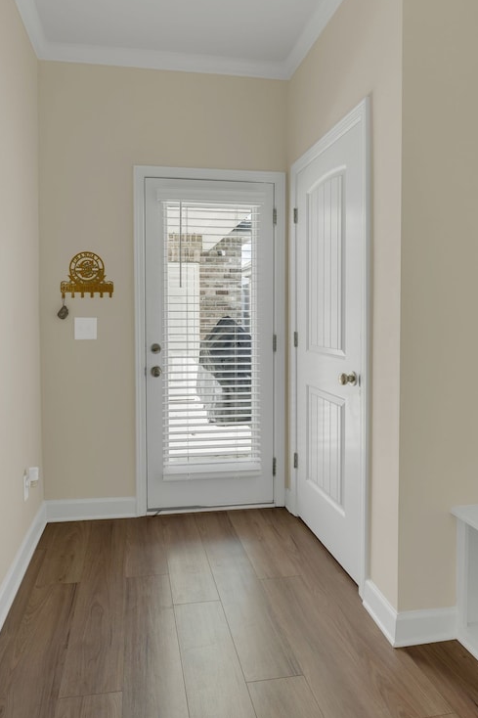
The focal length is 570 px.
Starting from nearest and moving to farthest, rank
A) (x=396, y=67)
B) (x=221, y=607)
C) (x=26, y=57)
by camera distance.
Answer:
(x=396, y=67), (x=221, y=607), (x=26, y=57)

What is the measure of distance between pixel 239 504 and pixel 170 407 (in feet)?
2.47

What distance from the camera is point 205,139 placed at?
3356mm

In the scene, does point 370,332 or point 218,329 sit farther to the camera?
point 218,329

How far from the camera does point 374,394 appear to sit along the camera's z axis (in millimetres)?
2290

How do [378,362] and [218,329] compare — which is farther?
[218,329]

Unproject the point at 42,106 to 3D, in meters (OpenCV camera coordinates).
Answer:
(-1.12, -1.44, 3.18)

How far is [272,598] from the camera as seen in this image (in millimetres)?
2471

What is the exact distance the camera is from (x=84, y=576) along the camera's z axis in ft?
8.74

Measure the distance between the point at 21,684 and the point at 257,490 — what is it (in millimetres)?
1873

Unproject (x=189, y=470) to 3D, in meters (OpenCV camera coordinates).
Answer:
(-0.30, 0.66, 3.43)

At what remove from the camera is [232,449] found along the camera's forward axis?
3.46m

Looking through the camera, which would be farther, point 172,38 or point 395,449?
point 172,38

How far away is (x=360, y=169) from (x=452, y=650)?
74.1 inches

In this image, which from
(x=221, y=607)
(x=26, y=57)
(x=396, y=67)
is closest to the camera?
(x=396, y=67)

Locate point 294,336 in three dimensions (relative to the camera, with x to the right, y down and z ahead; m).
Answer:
(0.33, -0.13, 3.37)

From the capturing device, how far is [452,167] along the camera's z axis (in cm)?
204

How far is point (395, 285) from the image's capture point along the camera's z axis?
6.84 ft

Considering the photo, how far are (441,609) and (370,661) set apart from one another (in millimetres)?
340

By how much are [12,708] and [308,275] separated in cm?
232

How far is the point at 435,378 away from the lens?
2080 mm

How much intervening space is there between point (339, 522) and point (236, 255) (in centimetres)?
164

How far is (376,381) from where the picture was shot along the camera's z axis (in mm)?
2263
